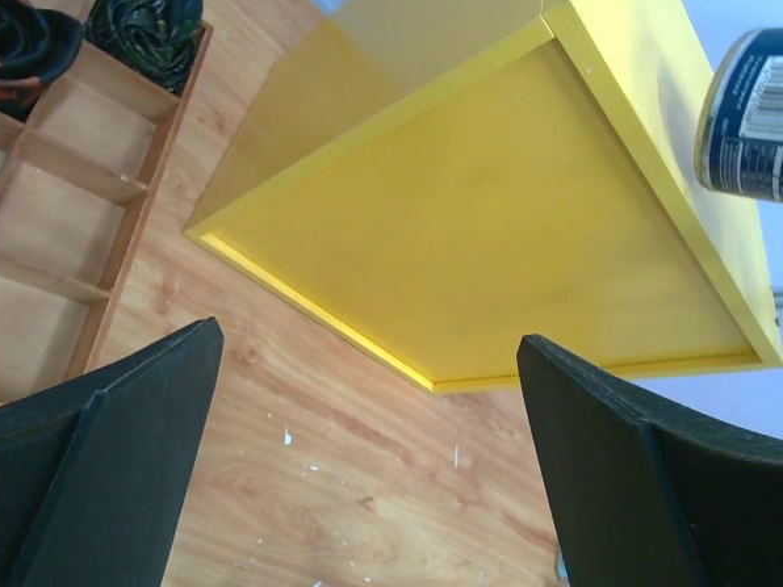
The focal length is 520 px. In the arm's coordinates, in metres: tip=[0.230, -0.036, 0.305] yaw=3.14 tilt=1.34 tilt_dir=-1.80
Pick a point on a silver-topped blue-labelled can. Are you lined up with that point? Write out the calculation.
Silver-topped blue-labelled can: pixel (740, 126)
Going straight down, the gripper lands at: (70, 410)
Offset right in the picture ~ 0.162 m
Offset up in the picture ~ 0.121 m
Picture right, in the arm's axes = (cos(yaw), sin(yaw)) = (cos(3.14), sin(3.14)) = (-1.000, 0.002)
Picture up, in the arm's axes = (-sin(yaw), cos(yaw)) = (-0.002, -1.000)
Move = offset right * picture right + offset up * picture up = 0.162 * (-1.000, 0.002) + 0.121 * (-0.002, -1.000) = (-0.162, -0.121) m
Goal = tip + move = (0.230, -0.036) + (-0.162, -0.121) = (0.068, -0.157) m
Length of the move = sqrt((-0.162)**2 + (-0.121)**2) = 0.202 m
Lined up (within 0.02 m)? 0.202 >= 0.02, so no
